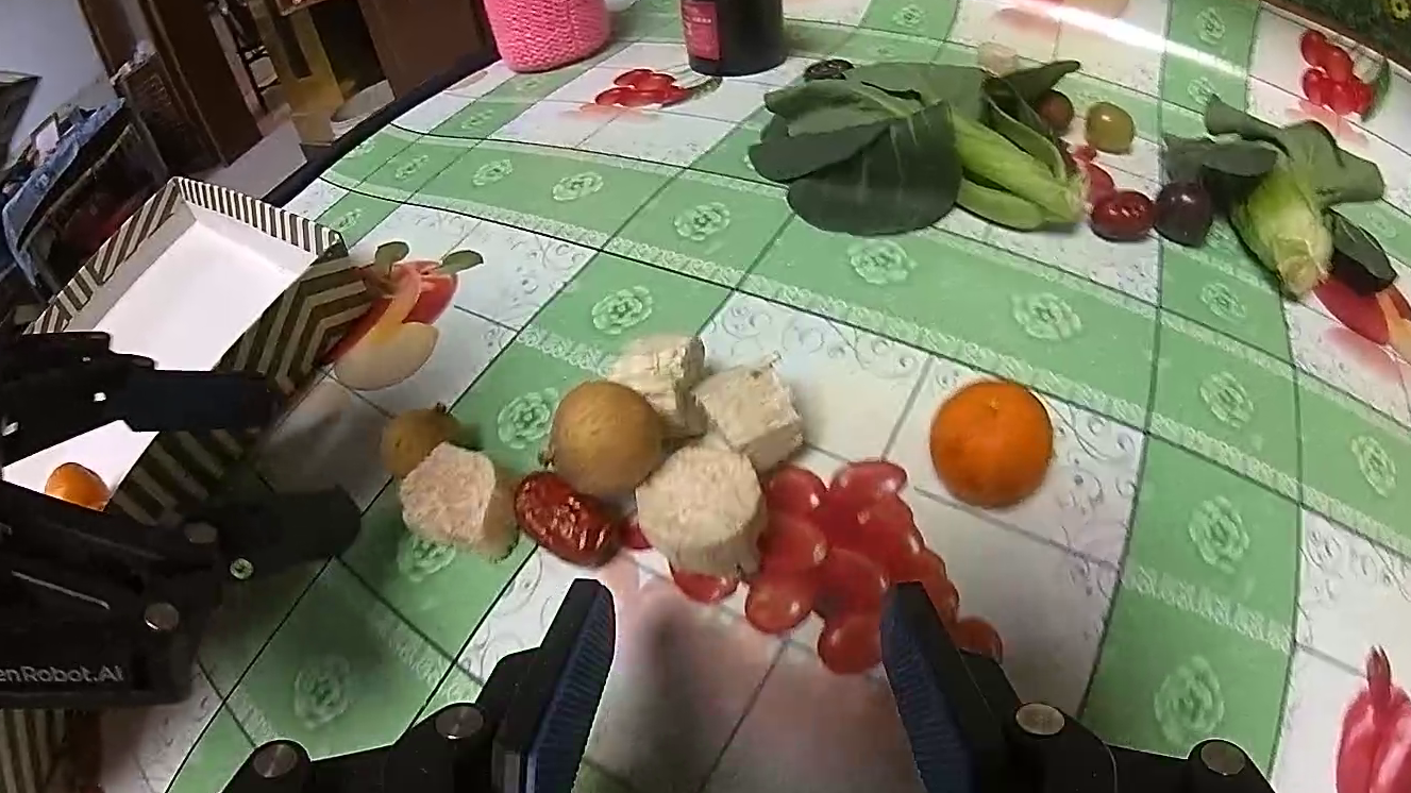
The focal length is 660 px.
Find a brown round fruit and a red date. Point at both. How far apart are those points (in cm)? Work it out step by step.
Brown round fruit: at (605, 436), depth ≈ 13.7 cm
Red date: at (569, 522), depth ≈ 14.8 cm
Offset across the image ≈ 2.3 cm
Depth offset = 14.8 - 13.7 = 1.1 cm
Distance = √(offset across the image² + depth offset²) = √(2.3² + 1.1²) = 2.5 cm
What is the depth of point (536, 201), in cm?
26.1
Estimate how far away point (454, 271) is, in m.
0.239
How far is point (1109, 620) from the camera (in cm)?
13.4
